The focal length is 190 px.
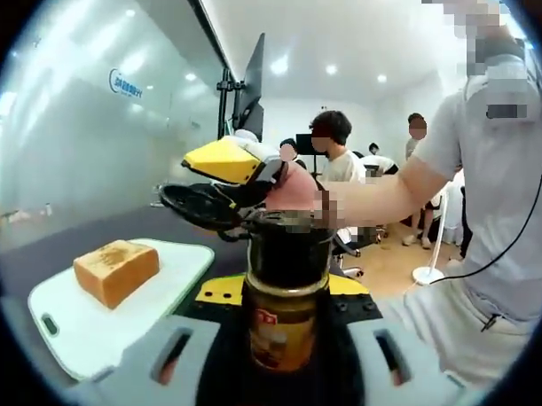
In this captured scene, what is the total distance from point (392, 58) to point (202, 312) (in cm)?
283.1

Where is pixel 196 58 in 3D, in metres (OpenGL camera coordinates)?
(-0.627, 1.173, -1.100)

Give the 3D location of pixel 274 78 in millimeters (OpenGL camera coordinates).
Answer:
(38, 1938, -2461)

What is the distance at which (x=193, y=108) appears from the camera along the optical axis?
49.75 inches

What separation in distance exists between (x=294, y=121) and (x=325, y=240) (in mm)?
3591

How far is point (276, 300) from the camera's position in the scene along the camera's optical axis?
0.074m

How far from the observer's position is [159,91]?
2.538 feet

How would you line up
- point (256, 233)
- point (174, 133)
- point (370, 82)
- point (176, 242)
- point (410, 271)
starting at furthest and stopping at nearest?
1. point (370, 82)
2. point (410, 271)
3. point (174, 133)
4. point (176, 242)
5. point (256, 233)

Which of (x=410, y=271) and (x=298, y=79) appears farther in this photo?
(x=298, y=79)

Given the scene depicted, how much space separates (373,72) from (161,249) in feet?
10.060

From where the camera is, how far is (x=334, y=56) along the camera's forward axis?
5.765 ft

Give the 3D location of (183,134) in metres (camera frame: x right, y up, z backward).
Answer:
(-0.623, 0.477, -1.154)

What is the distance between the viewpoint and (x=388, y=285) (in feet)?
4.322

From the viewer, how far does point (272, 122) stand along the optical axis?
336.7 centimetres

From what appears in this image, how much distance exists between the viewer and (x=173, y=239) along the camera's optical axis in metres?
0.343

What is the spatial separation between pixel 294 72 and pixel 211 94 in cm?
142.6

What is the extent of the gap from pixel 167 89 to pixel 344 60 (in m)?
2.236

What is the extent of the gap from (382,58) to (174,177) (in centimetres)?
269.7

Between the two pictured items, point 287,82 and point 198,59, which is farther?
point 287,82

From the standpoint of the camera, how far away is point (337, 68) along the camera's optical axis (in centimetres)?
204.5

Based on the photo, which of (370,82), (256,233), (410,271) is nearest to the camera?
(256,233)

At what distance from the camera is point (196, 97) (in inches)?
50.02

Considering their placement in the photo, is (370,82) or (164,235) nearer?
(164,235)
